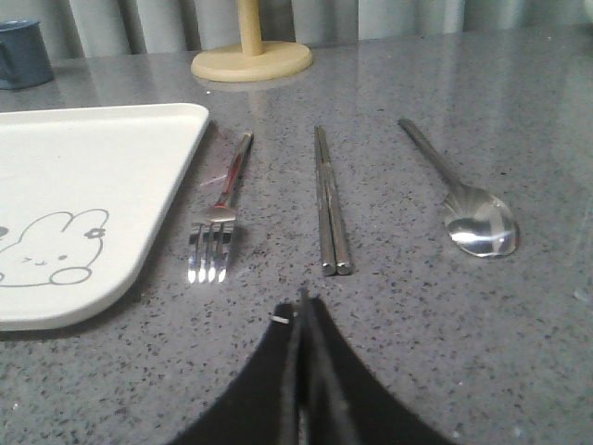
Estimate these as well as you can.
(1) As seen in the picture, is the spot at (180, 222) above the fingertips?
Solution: Yes.
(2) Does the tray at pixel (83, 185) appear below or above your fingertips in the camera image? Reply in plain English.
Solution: In the camera image, the tray at pixel (83, 185) is above the fingertips.
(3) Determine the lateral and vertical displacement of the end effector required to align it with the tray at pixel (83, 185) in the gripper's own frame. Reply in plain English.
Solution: You'd move 14.9 cm to the left and 2.3 cm down.
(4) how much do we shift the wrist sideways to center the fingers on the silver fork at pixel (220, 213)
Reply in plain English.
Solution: About 4.4 cm to the left, I think.
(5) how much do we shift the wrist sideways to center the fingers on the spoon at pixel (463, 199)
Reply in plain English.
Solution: About 9.5 cm to the right, I think.
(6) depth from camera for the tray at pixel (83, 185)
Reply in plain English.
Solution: I'd estimate 31.6 cm.
